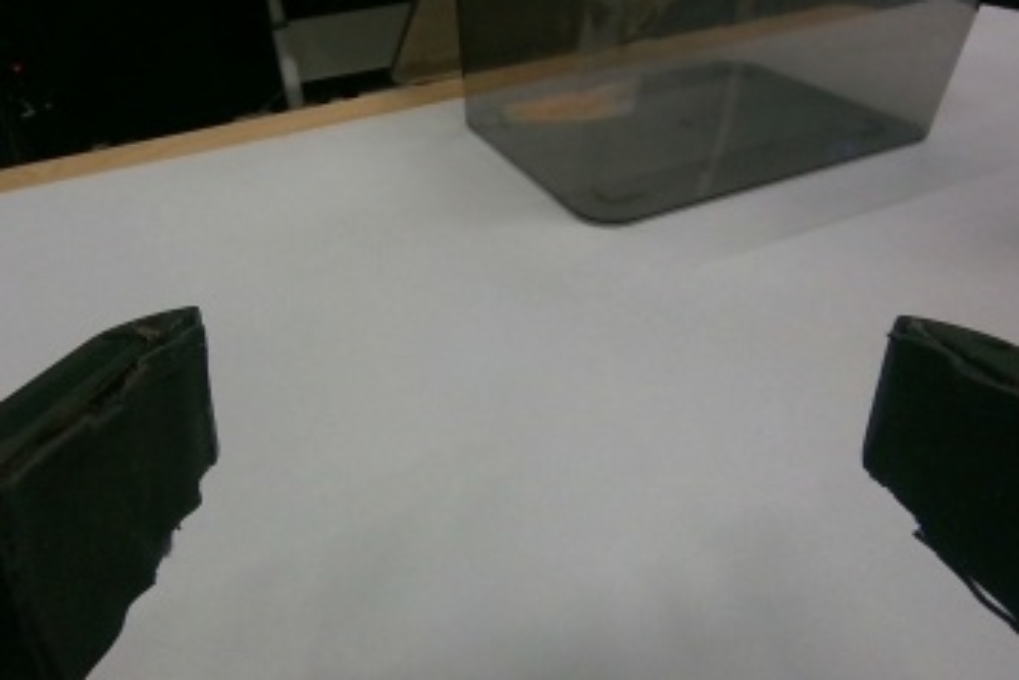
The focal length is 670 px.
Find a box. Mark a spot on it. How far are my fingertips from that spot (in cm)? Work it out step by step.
Where the fingertips would meet: pixel (538, 351), depth ≈ 11.2 cm
Box: pixel (696, 71), depth ≈ 27.2 cm
Forward = object depth − fingertip depth = 27.2 − 11.2 = 16.0 cm
Right of the fingertips ≈ 8.1 cm
Down from the fingertips ≈ -10.5 cm
Total distance = √(forward² + right² + down²) = √(16.0² + 8.1² + (-10.5)²) = 20.8 cm
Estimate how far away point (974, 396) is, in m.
0.07
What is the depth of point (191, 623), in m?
0.16
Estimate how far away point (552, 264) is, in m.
0.28
